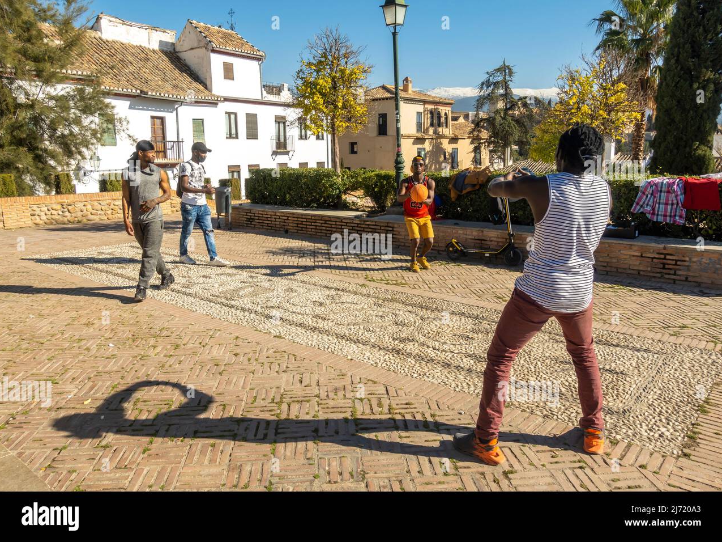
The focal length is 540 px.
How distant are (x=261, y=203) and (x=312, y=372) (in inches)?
441

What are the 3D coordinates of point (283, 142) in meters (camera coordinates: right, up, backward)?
(-5.38, 8.89, -37.25)

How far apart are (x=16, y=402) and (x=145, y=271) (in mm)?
3095

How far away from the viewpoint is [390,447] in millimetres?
3488

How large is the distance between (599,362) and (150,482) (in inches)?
150

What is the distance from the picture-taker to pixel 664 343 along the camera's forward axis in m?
5.36

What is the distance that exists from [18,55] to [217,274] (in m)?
15.5

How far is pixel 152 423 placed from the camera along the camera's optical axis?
386 cm

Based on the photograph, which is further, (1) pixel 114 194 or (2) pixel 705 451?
(1) pixel 114 194

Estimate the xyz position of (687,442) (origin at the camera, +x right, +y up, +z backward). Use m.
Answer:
(2.14, -1.12, -3.52)

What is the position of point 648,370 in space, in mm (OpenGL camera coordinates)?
(2516, -869, -4698)

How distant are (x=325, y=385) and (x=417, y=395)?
766 mm

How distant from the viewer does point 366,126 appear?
47718 millimetres

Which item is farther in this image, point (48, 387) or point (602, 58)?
point (602, 58)

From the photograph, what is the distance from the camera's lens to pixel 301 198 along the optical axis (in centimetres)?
1400

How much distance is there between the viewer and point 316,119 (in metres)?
20.9

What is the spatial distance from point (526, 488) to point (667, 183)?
6.79 m

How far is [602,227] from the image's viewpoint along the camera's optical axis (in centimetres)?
309

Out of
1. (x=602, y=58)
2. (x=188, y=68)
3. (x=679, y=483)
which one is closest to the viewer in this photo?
(x=679, y=483)

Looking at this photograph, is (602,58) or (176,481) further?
(602,58)

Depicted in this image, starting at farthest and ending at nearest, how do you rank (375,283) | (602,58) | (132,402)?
(602,58) > (375,283) > (132,402)

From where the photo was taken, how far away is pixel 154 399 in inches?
167

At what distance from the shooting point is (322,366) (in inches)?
194
